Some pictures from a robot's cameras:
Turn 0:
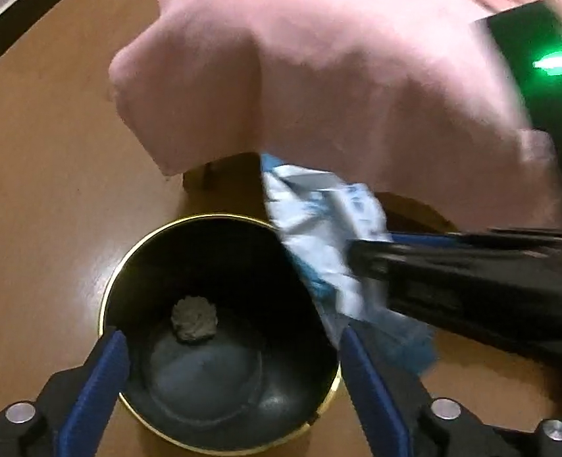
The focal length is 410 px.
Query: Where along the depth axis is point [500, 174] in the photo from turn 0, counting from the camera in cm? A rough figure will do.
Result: 39 centimeters
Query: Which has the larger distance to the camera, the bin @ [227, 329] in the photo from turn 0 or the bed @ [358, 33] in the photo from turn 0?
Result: The bin
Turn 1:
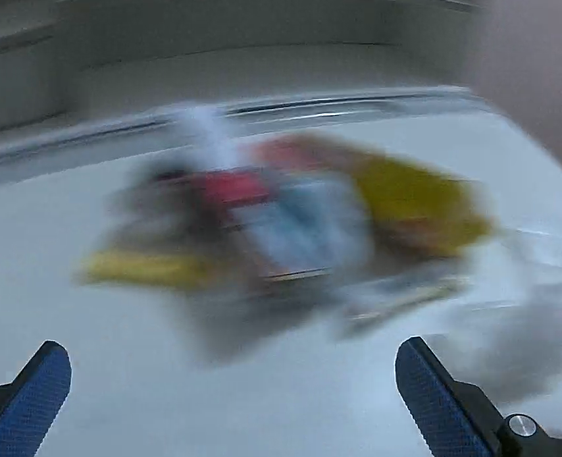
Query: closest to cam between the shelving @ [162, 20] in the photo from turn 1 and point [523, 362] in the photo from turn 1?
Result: Point [523, 362] in the photo from turn 1
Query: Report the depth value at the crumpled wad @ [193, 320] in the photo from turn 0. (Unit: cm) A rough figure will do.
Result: 53 centimeters
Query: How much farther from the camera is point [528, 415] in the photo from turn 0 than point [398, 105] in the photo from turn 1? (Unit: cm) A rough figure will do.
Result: 23 centimeters
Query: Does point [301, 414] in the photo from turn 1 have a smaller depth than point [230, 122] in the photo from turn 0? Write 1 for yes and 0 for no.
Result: 1
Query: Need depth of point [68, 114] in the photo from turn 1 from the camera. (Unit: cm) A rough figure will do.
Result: 34 centimeters
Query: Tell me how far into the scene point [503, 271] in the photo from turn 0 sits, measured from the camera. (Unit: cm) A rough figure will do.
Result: 9 centimeters
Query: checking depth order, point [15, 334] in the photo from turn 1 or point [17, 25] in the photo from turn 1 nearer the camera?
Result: Point [15, 334] in the photo from turn 1
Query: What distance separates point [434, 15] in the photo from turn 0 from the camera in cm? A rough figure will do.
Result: 40 centimeters
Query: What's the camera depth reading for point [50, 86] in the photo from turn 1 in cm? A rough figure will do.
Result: 32 centimeters
